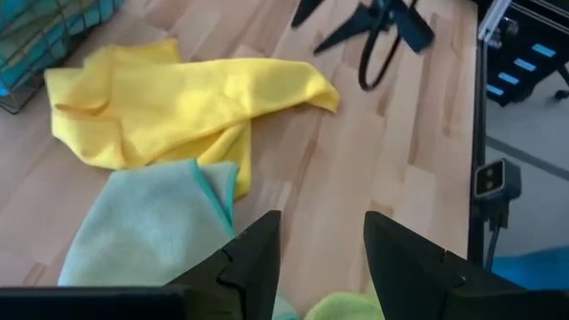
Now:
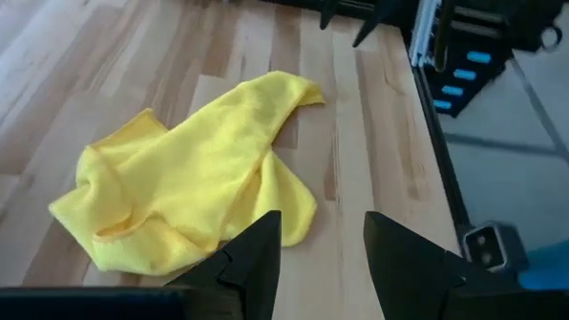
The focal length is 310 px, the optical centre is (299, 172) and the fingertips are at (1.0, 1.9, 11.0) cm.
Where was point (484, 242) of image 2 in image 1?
[491, 174]
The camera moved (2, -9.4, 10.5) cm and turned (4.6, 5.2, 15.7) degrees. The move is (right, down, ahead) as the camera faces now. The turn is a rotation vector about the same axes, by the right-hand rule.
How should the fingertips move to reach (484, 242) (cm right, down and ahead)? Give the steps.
Same point in image 1: (491, 174)
Lens distortion: small
Without the rotation = (491, 174) rotated by (-4.6, -5.2, -15.7) degrees = (451, 152)
Disparity in y = 152 - 242 = -90 px
Pixels from centre = 152 - 172 = -20 px
Depth = (focal length * move down - pixels from centre * move ahead) / disparity = (310 * (-9.4) - (-20) * 10.5) / (-90) = (-2914 - (-210)) / (-90) = -2704 / (-90) = 30.0 cm
Right of the camera: about 18.1 cm
Down from the camera: about 6.8 cm
From the fingertips = (right, down, depth) - fingertips = (18.1, 6.8, 30.0) - (1.0, 1.9, 11.0) = (17.1, 4.9, 19.0) cm
Is that point where the fingertips would close? no
